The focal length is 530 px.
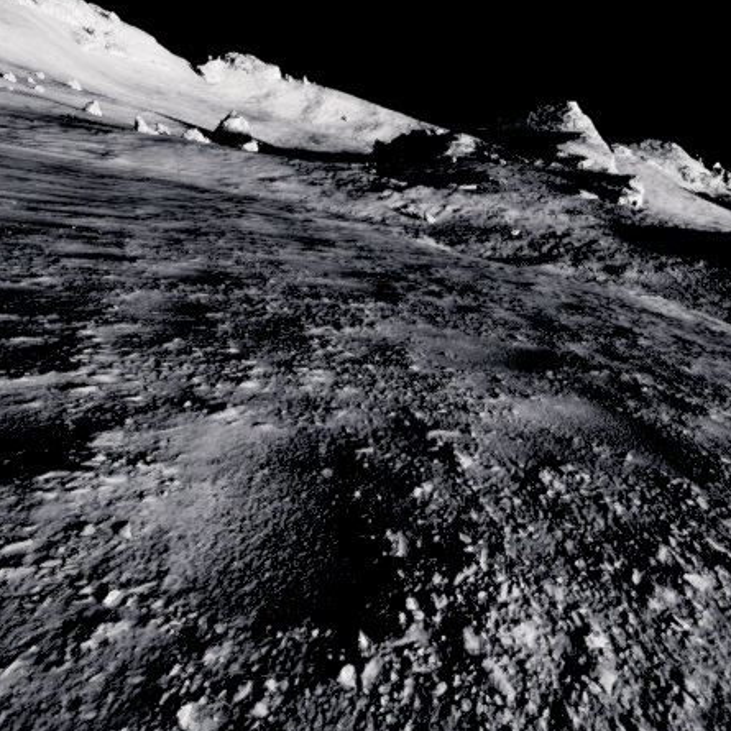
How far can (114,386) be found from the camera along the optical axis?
2175mm

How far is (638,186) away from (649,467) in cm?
5749

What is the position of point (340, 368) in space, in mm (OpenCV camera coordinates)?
(-131, 19, 3027)

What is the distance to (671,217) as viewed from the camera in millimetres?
43608

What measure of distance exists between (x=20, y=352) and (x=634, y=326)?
29.3 ft

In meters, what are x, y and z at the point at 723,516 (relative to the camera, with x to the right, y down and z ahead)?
(1.46, 0.61, 2.02)

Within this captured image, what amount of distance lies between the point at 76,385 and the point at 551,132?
80339mm

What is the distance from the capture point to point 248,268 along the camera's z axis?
252 inches

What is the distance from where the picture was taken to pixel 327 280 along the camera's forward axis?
267 inches

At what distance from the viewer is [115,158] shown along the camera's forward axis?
27.2 meters

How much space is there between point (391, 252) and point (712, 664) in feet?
40.3

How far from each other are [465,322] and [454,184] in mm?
40411

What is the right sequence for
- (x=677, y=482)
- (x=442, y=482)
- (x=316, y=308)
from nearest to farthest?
(x=442, y=482), (x=677, y=482), (x=316, y=308)

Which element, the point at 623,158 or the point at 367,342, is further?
the point at 623,158

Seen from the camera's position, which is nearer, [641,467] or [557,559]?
[557,559]

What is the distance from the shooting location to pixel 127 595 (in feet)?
3.68

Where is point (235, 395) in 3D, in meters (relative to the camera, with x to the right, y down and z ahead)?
(-0.55, 0.13, 2.33)

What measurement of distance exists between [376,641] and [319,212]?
23.4 m

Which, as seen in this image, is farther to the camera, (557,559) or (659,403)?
(659,403)

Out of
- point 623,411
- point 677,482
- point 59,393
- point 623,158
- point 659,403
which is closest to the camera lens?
point 59,393

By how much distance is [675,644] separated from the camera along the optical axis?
1.24 meters

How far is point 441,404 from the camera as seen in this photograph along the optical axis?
2.73 metres

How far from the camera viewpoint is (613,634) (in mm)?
1243
